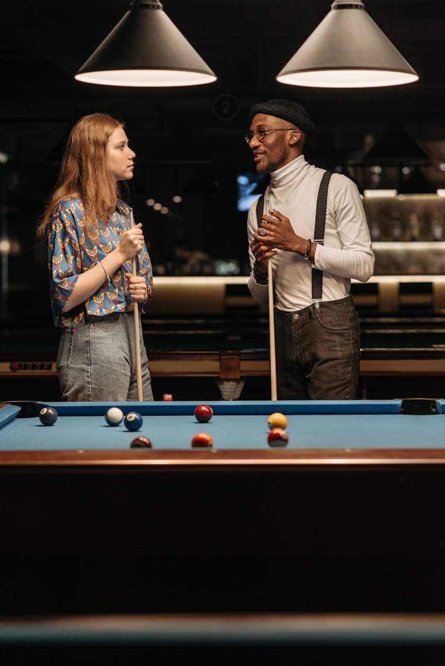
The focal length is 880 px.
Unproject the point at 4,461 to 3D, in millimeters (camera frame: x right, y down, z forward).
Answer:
(-453, 266, 1827)

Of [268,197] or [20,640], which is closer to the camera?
[20,640]

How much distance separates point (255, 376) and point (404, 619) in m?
2.48

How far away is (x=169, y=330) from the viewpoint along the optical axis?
21.2 ft

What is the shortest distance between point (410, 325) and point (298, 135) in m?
3.50

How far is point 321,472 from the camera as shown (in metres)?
1.81

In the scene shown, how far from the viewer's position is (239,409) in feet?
8.82

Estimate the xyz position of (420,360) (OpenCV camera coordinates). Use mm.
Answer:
(992, 140, 4410)

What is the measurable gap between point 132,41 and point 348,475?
1635 mm

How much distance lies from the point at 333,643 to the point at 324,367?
64.0 inches

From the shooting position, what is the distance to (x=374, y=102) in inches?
367

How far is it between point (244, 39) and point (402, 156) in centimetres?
217

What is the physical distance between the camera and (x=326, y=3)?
6703mm

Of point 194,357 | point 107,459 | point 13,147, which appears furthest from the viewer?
point 13,147

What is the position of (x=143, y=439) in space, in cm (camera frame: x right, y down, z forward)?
(-18, 24, 200)

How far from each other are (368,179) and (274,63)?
7.61ft

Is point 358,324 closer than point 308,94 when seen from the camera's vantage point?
Yes

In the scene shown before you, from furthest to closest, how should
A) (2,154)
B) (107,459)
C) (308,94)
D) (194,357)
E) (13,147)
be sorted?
(13,147) → (2,154) → (308,94) → (194,357) → (107,459)

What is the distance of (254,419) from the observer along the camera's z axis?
258 cm

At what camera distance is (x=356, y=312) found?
351 centimetres

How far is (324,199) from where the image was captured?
3426mm

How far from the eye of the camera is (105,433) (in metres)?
2.31

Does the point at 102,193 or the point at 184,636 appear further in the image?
the point at 102,193
